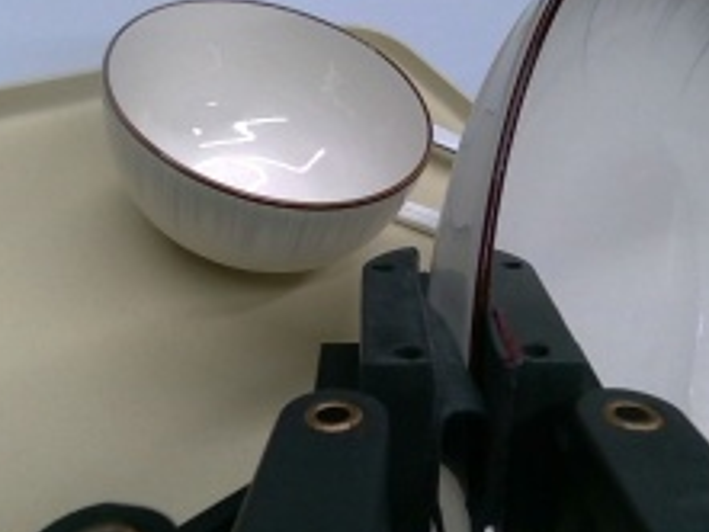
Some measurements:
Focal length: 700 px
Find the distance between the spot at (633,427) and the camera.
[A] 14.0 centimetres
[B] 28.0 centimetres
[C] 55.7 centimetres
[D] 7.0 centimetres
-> [D] 7.0 centimetres
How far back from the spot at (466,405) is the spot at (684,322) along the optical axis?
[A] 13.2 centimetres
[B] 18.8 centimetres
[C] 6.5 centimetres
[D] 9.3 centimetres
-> [A] 13.2 centimetres
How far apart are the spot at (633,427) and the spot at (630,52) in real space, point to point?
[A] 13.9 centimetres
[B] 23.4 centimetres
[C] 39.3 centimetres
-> [A] 13.9 centimetres
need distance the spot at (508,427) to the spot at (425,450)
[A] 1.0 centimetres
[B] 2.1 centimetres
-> [A] 1.0 centimetres
